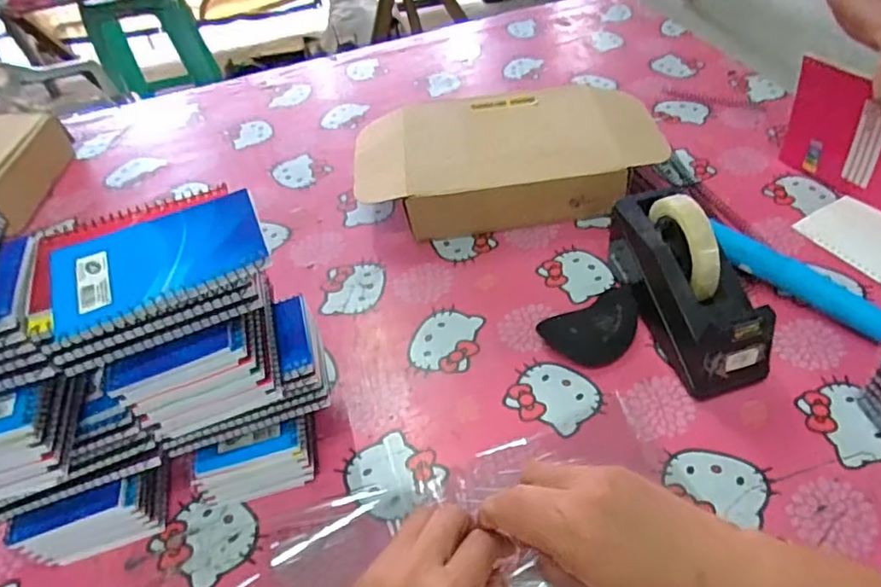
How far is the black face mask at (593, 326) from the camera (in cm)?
59.6
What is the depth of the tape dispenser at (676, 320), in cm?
57.1
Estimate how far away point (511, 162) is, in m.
0.733
